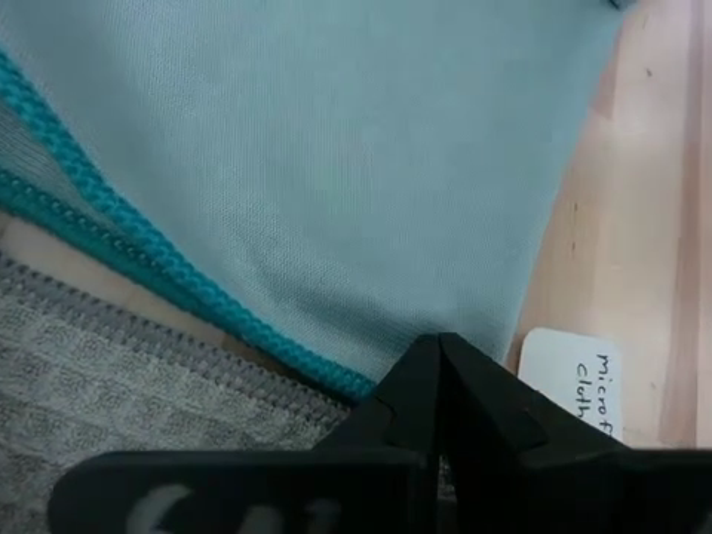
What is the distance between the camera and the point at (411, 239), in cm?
It's roughly 11.8cm from the lens.
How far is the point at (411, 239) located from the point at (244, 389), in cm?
About 5.2cm.
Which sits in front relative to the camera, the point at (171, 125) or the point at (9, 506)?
The point at (9, 506) is in front.
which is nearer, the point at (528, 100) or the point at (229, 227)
Pretty sure it's the point at (229, 227).
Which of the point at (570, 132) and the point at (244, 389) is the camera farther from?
The point at (570, 132) is the farther one.
